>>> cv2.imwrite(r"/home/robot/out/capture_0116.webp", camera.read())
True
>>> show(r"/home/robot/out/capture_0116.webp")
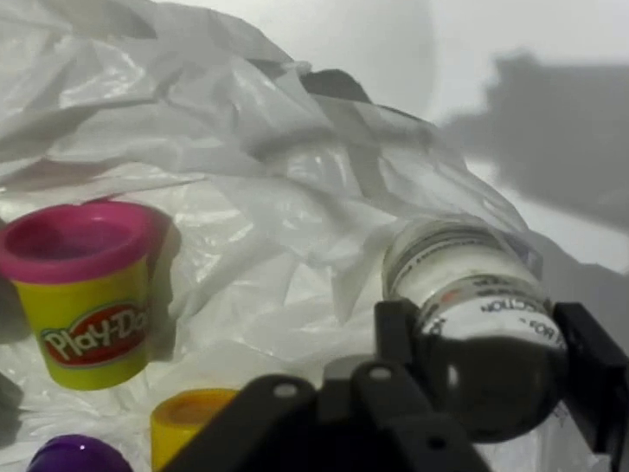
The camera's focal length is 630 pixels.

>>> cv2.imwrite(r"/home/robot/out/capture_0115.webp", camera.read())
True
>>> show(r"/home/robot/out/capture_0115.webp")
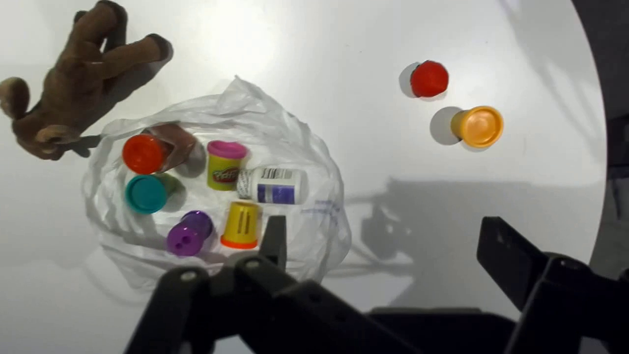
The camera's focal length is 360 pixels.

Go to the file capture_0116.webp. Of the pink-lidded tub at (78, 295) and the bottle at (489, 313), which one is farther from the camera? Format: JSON {"result": "pink-lidded tub"}
